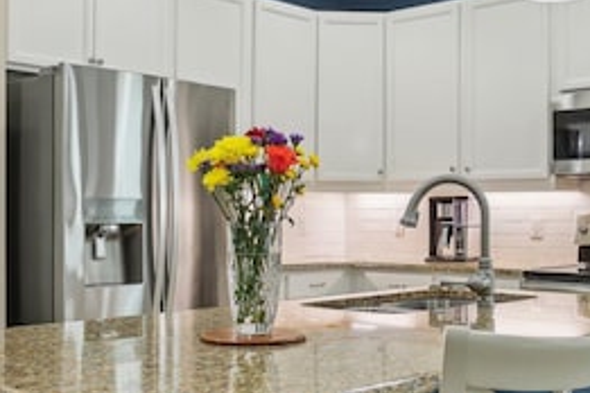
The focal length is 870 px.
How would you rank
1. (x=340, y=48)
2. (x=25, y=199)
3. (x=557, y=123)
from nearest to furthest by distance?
(x=25, y=199) → (x=557, y=123) → (x=340, y=48)

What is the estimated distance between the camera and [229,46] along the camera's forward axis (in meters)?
4.67

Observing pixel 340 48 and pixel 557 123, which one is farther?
pixel 340 48

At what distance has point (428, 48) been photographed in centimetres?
498

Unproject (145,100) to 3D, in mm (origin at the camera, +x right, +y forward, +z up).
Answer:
(-621, 3720, 401)

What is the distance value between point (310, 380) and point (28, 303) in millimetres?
2457

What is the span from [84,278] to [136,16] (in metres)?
1.40

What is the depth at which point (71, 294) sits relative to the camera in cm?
345

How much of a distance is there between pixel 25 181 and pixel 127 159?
0.42 metres

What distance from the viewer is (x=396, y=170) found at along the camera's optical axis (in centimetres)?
510

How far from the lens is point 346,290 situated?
5.05 metres

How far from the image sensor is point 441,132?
4901mm

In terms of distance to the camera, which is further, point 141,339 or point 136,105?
point 136,105

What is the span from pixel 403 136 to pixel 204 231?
1.62 m

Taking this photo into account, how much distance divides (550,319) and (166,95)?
214cm

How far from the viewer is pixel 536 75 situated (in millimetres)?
4497

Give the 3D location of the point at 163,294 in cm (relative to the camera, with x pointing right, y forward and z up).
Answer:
(-55, 375, -42)

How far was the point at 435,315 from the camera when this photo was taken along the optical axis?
235 cm

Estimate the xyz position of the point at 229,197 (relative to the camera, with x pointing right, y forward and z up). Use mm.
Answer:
(-127, 1731, -3)

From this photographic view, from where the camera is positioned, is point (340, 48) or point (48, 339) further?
point (340, 48)

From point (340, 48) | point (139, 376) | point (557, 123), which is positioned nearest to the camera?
point (139, 376)

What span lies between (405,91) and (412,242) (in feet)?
3.23

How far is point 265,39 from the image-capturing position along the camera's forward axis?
4886 millimetres
